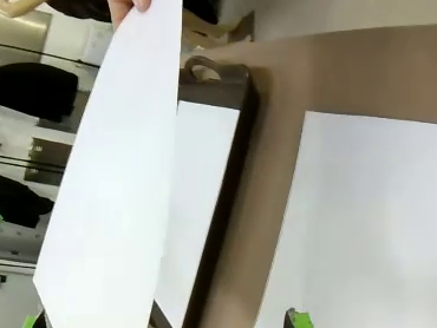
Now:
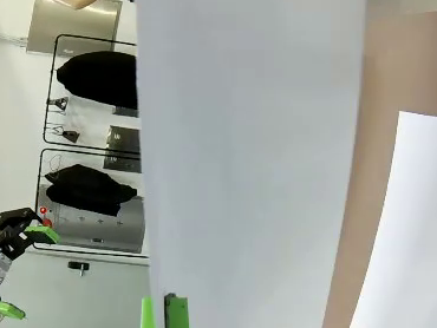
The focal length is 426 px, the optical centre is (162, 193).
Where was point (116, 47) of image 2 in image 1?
[43, 59]
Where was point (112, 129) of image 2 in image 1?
[34, 140]
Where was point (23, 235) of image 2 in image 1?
out of view
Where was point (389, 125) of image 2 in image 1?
[296, 125]
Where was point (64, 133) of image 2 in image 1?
out of view
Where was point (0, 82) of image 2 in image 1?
out of view
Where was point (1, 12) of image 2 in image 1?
out of view
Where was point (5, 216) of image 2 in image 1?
out of view
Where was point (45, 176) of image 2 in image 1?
out of view
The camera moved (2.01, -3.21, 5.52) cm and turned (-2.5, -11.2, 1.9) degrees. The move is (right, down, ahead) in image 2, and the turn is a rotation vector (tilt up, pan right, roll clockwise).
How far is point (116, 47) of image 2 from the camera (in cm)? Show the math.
Match in image 1: (43, 59)
Lens distortion: too large to triangulate
Depth ≈ 383.2 cm
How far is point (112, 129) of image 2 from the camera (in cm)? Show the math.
Match in image 1: (34, 140)
Lens distortion: too large to triangulate
Depth ≈ 410.9 cm
